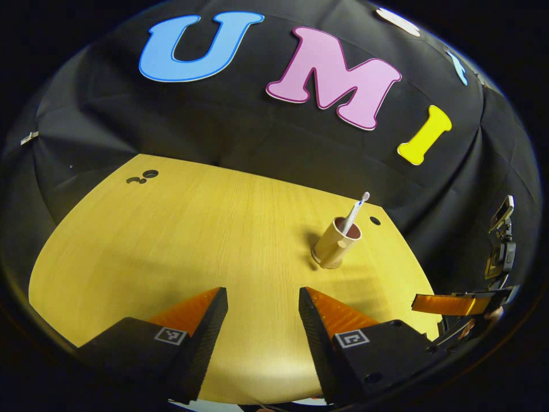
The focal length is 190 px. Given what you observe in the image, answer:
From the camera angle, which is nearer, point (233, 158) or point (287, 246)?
point (287, 246)

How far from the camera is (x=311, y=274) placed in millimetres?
366

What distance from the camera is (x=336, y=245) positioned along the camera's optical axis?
360 millimetres

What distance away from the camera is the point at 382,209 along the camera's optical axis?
2.447 feet

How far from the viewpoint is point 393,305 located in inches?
13.05

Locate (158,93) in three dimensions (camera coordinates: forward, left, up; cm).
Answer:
(34.5, 32.5, 36.8)

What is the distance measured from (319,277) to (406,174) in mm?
588

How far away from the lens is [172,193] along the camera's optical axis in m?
0.442

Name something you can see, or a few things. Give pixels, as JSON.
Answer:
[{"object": "toothbrush", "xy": [356, 209]}]

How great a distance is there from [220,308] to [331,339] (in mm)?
84

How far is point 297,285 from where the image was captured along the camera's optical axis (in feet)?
1.081

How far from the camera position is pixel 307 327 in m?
0.098

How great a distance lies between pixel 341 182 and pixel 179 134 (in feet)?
1.898

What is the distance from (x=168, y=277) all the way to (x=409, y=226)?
1055mm

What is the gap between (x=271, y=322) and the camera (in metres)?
0.252

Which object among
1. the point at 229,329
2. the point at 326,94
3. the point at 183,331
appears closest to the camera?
the point at 183,331

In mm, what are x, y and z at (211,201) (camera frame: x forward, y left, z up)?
(465, 167, 15)

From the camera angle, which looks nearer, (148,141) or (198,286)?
(198,286)
